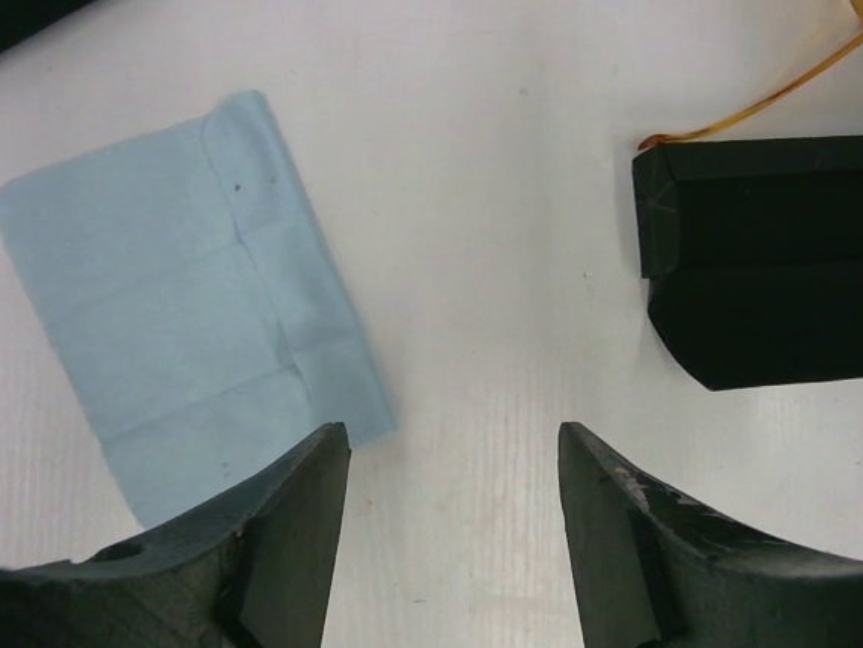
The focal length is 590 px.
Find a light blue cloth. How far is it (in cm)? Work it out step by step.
Position in the image: (167, 249)
Edge pixels: (62, 363), (327, 255)
Apparent size = √((327 - 62)² + (363 - 255)²) = 286 px
True size ≈ 10.2 cm
Depth = focal length · true size / apparent size = 590 · 10.2 / 286 = 21.0 cm
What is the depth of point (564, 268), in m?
0.25
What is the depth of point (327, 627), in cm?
22.5
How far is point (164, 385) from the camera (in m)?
0.21
